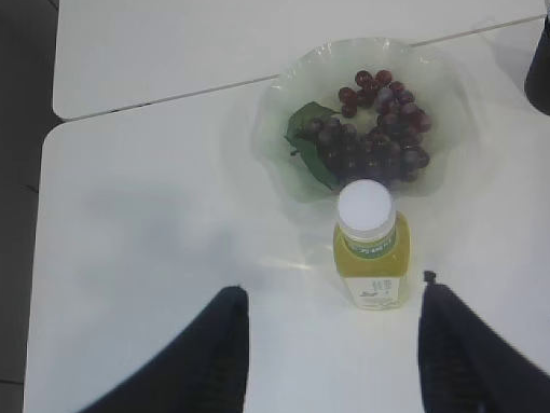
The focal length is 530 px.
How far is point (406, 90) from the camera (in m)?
0.59
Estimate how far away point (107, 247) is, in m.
0.60
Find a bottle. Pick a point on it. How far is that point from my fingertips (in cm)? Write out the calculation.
Where the fingertips would meet: pixel (333, 324), depth ≈ 12.0 cm
Bottle: pixel (371, 233), depth ≈ 35.5 cm
Forward = object depth − fingertip depth = 35.5 − 12.0 = 23.5 cm
Right of the fingertips ≈ 3.0 cm
Down from the fingertips ≈ 0.1 cm
Total distance = √(forward² + right² + down²) = √(23.5² + 3.0² + 0.1²) = 23.7 cm
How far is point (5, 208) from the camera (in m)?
1.11
